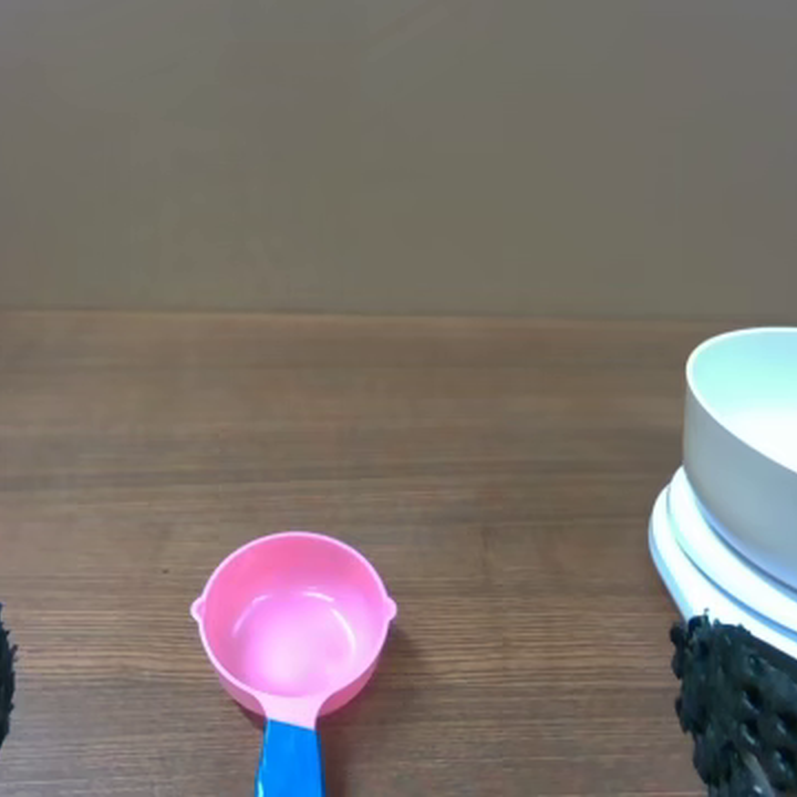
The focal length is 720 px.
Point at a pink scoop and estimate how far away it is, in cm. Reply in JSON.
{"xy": [295, 607], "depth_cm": 31.7}
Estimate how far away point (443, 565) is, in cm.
35.5
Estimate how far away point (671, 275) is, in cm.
62.1
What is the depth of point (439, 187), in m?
0.58
